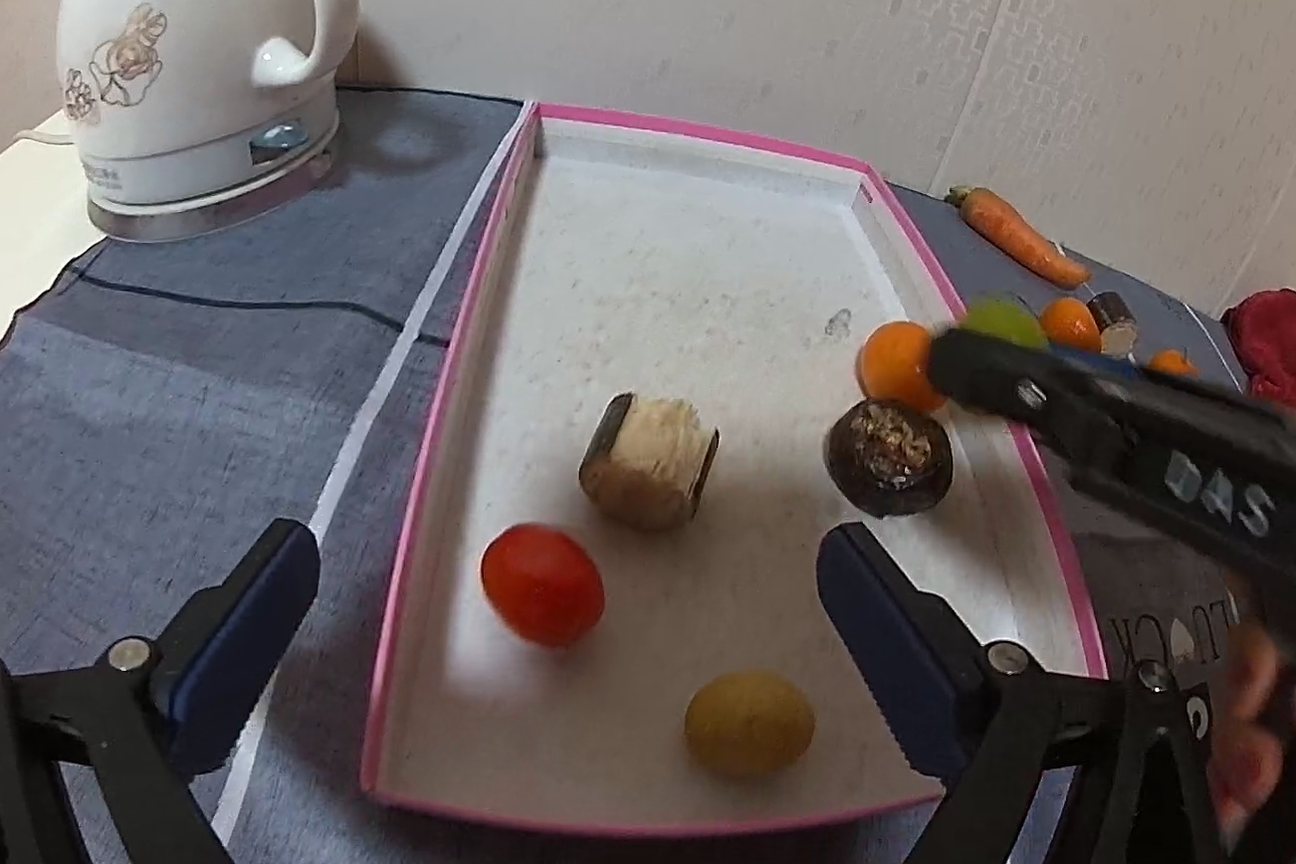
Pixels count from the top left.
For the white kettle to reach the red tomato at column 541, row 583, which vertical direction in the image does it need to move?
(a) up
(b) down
b
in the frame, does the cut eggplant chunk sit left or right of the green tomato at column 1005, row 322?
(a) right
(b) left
b
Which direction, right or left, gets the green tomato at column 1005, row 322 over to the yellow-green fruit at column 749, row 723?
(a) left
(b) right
a
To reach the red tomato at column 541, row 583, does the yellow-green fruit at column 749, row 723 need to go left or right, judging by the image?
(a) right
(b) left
b
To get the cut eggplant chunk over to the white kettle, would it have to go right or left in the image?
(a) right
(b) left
b
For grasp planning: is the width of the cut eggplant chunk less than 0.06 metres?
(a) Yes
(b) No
a
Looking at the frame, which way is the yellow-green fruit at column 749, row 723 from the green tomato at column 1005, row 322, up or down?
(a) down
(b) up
a
